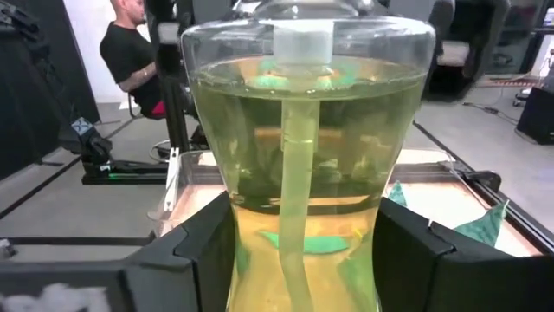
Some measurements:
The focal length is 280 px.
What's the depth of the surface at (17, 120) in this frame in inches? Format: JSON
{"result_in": 96.1}
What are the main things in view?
A clear bottle, black gripper fingers, a seated person, green leaf-like pieces
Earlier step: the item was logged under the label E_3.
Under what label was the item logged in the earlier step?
The item was logged under the label E_3.
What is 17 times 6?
17 times 6 is 102.
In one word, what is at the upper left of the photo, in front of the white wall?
Person
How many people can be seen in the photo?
One person
